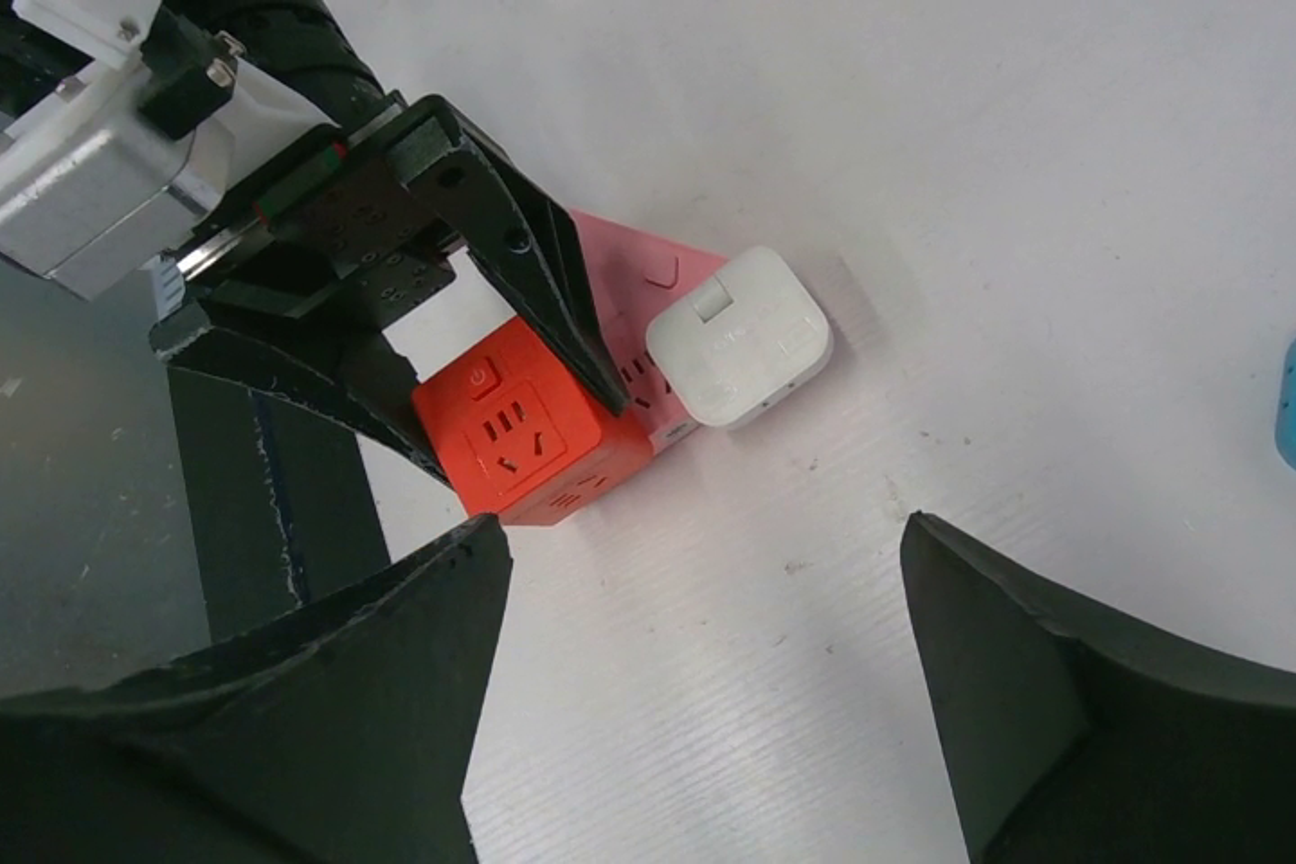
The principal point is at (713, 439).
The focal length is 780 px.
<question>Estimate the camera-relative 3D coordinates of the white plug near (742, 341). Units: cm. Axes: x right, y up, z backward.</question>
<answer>(1.1, 3.9, -30.8)</answer>
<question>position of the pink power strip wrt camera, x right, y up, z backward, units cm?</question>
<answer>(-2.9, 7.4, -34.1)</answer>
